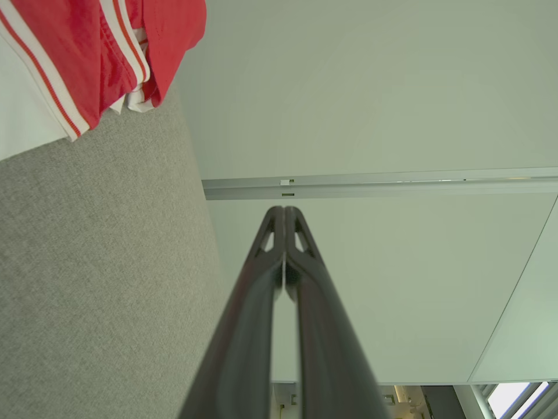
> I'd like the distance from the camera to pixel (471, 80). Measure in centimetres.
approx. 61.6cm
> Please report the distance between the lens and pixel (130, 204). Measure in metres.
approx. 0.237m
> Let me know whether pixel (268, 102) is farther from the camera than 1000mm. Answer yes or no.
no
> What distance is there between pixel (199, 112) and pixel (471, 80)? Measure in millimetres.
approx. 620mm
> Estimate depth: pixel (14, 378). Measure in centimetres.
approx. 13.9cm
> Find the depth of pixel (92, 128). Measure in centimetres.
approx. 18.0cm
